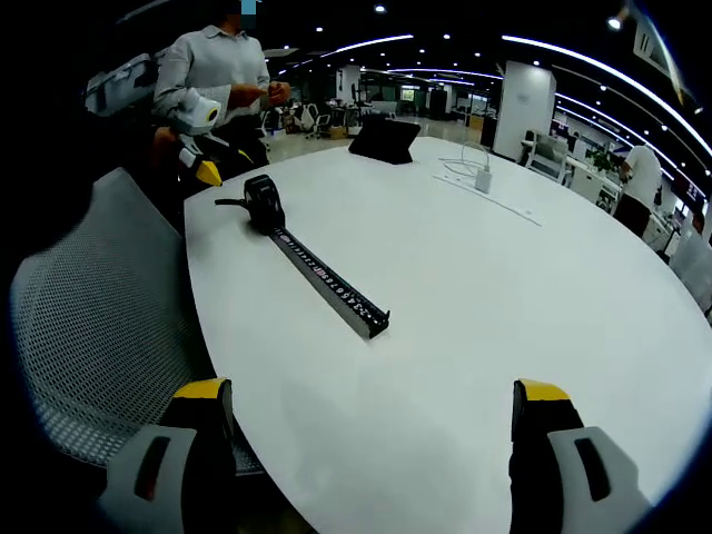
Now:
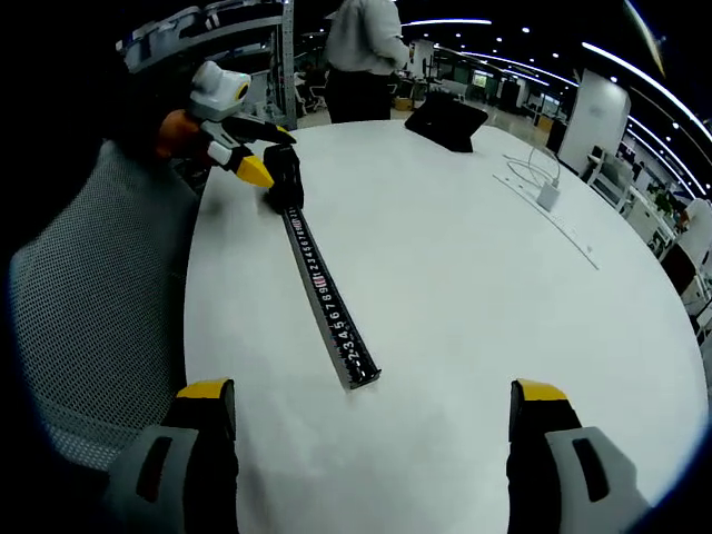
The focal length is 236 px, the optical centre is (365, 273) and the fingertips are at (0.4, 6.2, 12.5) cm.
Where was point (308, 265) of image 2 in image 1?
[307, 264]
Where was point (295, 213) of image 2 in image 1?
[280, 231]
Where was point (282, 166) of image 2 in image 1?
[264, 193]
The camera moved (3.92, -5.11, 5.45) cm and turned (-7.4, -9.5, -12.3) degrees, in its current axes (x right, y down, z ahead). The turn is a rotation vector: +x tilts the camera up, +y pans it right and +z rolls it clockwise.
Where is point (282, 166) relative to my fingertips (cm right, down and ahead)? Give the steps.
In image 1: (264, 193)
Lens distortion: noticeable, but triangulation still works here
With the camera's turn undone = (264, 193) rotated by (7.4, 9.5, 12.3) degrees = (325, 146)
Shift in x = 325 − 282 = 43 px
Pixels from centre = 325 − 365 = -40 px
Depth = (focal length × move right − pixels from centre × move ahead) / shift = (236 × 3.92 − (-40) × 5.45) / 43 = (925.12 − (-218)) / 43 = 1143.12 / 43 = 26.6 cm
Right of the camera ≈ -10.7 cm
Down from the camera ≈ -13.7 cm
Offset = (right, down, depth) − fingertips = (-10.7, -13.7, 26.6) − (0.4, 6.2, 12.5) = (-11.1, -19.9, 14.1) cm
Would closing now pinch that exact spot? no
